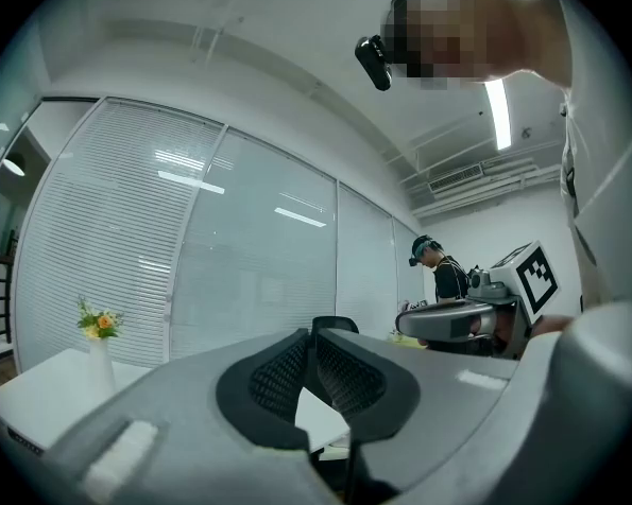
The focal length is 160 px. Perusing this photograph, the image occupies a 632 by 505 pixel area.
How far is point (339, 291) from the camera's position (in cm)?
124.2

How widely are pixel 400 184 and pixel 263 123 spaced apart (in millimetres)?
2497

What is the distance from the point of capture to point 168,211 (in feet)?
2.124

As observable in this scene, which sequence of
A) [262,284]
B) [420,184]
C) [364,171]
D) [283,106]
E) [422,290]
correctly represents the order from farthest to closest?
[420,184] → [422,290] → [364,171] → [283,106] → [262,284]

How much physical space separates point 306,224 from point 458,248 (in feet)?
8.985

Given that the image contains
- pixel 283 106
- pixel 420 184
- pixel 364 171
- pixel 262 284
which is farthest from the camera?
pixel 420 184

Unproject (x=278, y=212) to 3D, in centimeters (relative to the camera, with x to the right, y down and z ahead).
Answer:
(-25.3, -27.4, 105.9)

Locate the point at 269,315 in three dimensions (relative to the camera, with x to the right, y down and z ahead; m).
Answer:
(-0.277, 0.379, 0.895)

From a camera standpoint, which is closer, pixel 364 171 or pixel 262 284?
pixel 262 284

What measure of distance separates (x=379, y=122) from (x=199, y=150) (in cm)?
209.7

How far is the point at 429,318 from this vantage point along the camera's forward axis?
0.433 feet

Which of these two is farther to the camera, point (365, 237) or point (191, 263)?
point (365, 237)

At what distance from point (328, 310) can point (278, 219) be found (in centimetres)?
75.2

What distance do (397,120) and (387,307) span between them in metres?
2.330

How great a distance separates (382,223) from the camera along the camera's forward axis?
1893 millimetres

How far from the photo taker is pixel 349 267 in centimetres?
136.4

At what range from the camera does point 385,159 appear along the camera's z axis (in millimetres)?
2399

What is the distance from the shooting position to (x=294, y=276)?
3.426ft

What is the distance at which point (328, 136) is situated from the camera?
5.193ft

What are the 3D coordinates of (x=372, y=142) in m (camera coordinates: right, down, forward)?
(0.892, -1.718, 2.164)

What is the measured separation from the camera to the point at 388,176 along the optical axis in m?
2.311

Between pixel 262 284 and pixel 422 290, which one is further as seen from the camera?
pixel 422 290

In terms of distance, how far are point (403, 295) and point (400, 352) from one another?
7.136 feet
